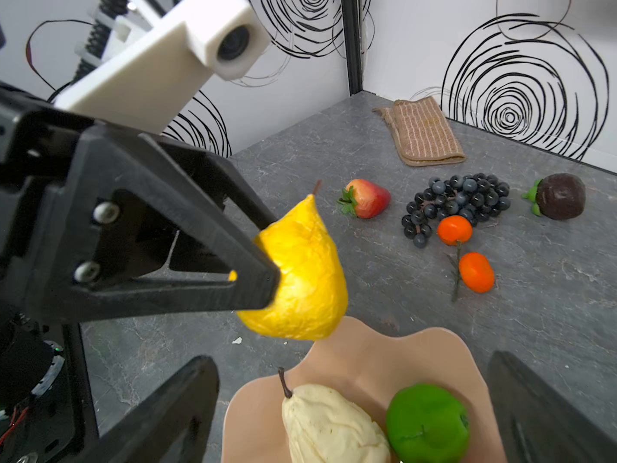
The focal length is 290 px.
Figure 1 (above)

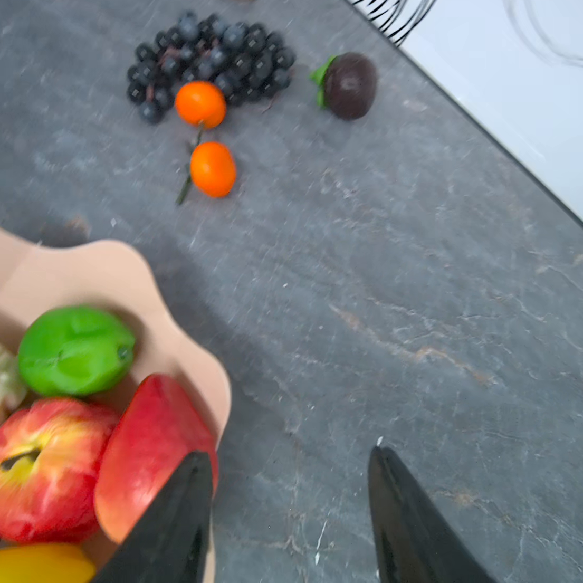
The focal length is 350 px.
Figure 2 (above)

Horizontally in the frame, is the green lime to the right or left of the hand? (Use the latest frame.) Left
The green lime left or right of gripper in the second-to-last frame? Right
